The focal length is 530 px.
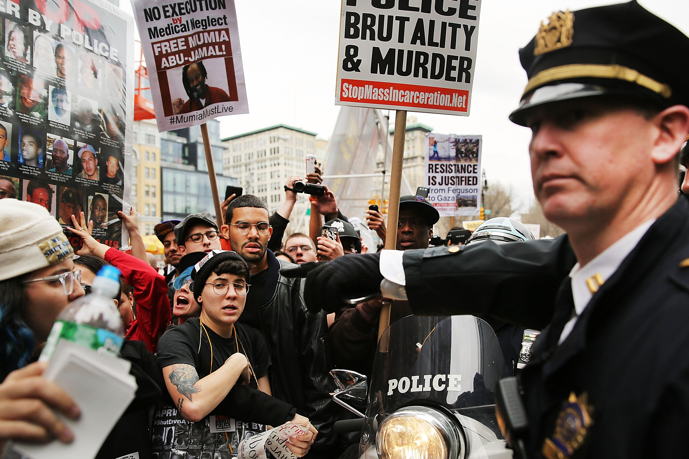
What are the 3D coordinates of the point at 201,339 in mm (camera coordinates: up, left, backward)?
(-696, 908, -3327)

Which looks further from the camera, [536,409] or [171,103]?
[171,103]

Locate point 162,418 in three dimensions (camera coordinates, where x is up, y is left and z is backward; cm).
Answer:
(-113, 108, -311)

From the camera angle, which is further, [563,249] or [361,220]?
[361,220]

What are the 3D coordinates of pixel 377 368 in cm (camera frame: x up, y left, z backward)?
(-62, -15, -234)

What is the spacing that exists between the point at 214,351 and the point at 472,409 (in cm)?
180

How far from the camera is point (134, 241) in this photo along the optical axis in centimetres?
467

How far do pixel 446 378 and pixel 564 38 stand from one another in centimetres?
138

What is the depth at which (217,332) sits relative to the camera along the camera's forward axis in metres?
3.41

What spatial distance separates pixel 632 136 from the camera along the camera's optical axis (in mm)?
1192

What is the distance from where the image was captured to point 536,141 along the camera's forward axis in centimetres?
132

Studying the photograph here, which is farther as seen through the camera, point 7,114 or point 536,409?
point 7,114

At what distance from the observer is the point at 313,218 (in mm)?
6045

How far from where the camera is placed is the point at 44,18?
3.82 m

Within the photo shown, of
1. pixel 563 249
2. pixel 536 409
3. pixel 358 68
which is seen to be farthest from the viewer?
pixel 358 68

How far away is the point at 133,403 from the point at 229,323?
3.92 ft

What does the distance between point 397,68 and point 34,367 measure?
9.53ft

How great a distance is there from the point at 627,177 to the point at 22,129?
12.6 feet

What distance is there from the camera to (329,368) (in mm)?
3525

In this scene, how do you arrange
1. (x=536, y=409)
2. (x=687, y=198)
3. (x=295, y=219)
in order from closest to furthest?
(x=536, y=409), (x=687, y=198), (x=295, y=219)

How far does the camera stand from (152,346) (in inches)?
162

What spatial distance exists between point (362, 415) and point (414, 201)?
270cm

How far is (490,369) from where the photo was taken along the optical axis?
86.9 inches
